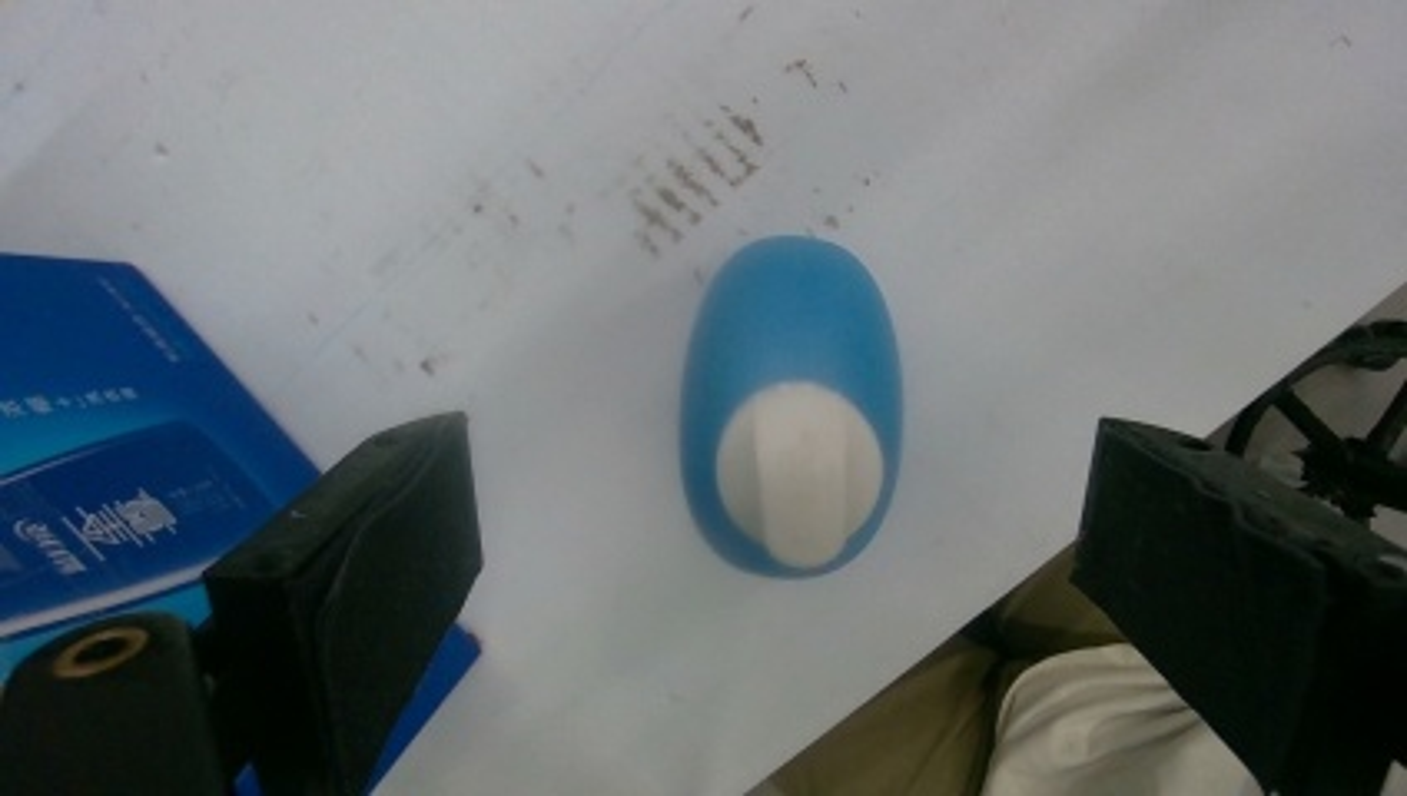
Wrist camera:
Tell me if the white cap is wider than 2 centimetres. Reply YES or NO.
YES
how far away is the white cap from the camera in this shot
(in cm)
Depth: 13.4 centimetres.
